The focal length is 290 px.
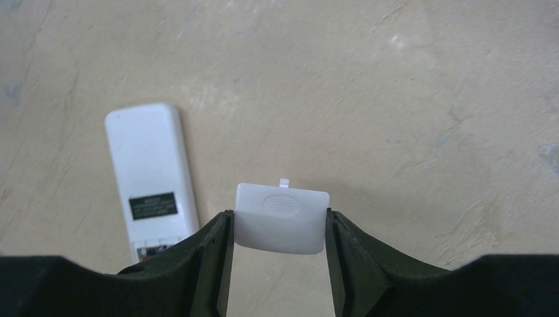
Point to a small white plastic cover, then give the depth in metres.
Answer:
(279, 221), 0.152 metres

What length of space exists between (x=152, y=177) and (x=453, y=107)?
0.220m

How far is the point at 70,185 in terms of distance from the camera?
9.27 inches

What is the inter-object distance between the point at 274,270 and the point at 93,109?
7.56 inches

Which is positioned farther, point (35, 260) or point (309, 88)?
point (309, 88)

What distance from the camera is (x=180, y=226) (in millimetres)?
210

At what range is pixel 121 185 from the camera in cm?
21.1

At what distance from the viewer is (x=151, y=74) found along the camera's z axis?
0.714ft

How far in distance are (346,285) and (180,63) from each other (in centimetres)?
19.4

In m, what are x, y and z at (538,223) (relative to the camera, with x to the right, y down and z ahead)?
(0.180, 0.043, 0.201)

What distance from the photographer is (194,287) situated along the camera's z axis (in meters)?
0.073

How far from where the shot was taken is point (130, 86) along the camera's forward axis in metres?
0.220

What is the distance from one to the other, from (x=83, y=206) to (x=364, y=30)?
0.261m

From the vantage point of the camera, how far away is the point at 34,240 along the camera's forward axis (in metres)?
0.245

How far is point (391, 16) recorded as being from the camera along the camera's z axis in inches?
7.71

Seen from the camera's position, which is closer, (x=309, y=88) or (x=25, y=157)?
(x=309, y=88)

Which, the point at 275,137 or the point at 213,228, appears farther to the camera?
the point at 275,137

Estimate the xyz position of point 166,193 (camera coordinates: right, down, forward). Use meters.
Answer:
(-0.086, 0.023, 0.208)
